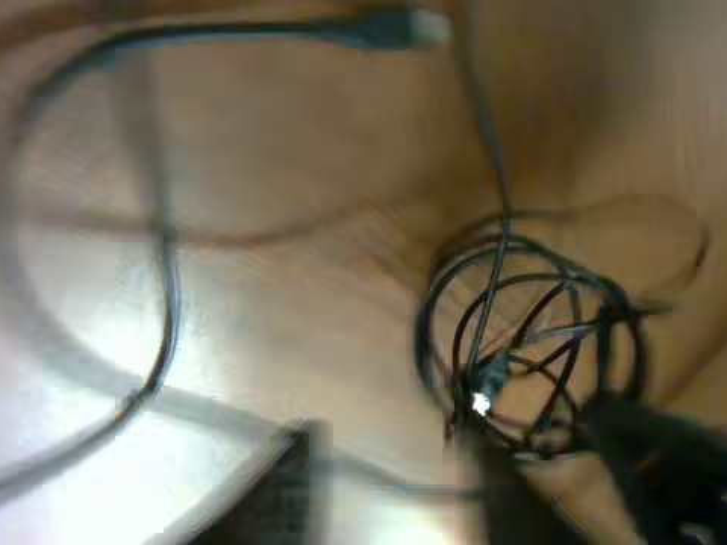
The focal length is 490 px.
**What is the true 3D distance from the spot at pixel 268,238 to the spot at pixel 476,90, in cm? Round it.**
~10 cm.

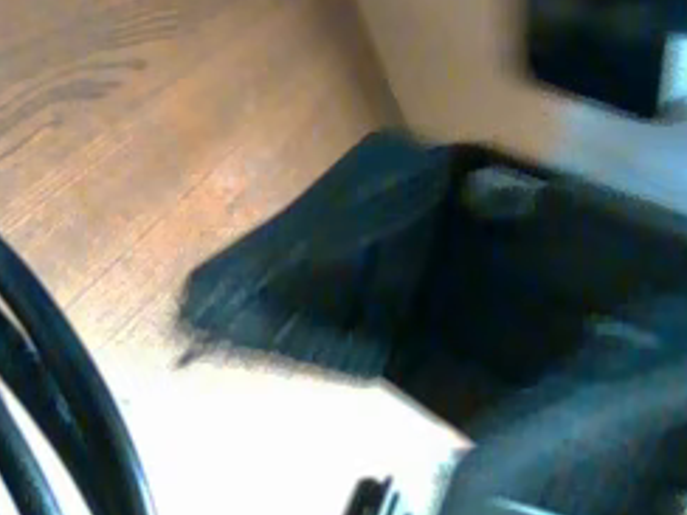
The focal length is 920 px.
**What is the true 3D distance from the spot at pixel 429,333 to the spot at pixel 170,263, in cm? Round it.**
~29 cm.

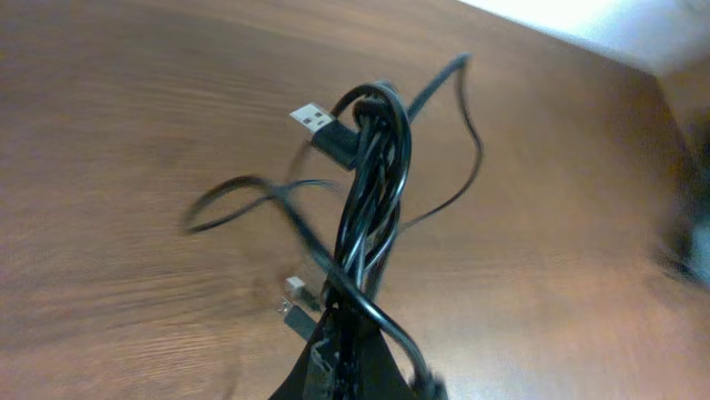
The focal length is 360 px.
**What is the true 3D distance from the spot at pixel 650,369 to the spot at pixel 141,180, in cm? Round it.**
~63 cm.

